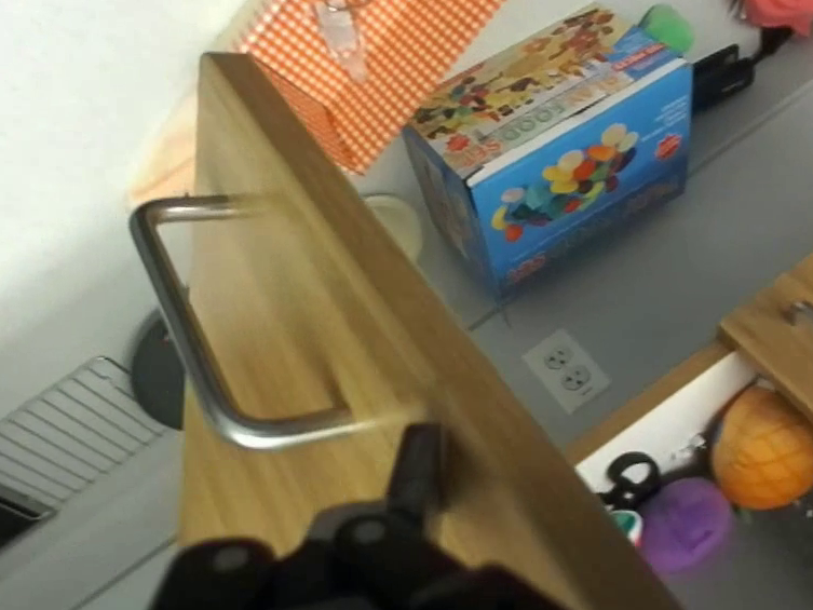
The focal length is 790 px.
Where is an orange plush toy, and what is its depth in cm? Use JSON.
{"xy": [768, 443], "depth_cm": 57.3}
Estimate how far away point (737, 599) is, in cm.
71.7
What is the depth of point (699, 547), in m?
0.618
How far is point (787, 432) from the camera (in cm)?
56.7
